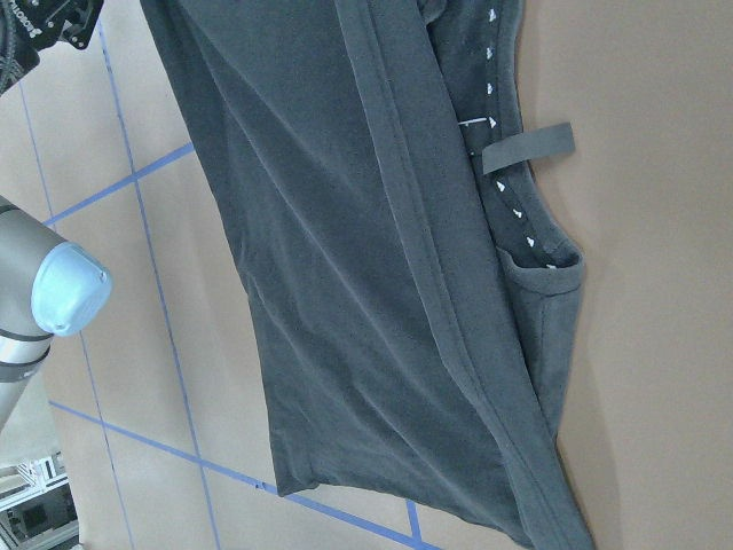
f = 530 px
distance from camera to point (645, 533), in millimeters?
306
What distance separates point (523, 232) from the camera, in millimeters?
312
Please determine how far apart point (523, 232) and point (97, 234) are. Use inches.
26.8
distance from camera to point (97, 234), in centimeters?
78.1
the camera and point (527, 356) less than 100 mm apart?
No.
